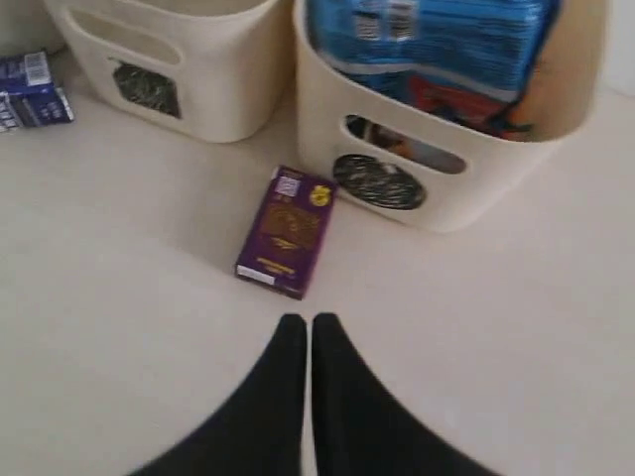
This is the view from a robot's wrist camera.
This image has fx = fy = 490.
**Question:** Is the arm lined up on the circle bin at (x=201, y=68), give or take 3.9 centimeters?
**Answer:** No.

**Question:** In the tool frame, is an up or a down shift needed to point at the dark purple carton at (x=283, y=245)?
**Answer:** down

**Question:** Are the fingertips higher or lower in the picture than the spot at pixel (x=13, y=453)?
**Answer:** Higher.

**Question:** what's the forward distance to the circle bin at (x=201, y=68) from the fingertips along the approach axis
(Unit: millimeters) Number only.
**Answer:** 224

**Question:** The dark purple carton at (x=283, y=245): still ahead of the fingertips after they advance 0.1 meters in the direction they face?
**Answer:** Yes.

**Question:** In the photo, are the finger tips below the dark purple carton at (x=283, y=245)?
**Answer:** Yes.

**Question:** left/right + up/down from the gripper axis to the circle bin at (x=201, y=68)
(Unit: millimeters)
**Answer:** 69 left, then 51 up

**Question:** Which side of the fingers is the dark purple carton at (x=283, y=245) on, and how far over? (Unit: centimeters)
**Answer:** 2.0 left

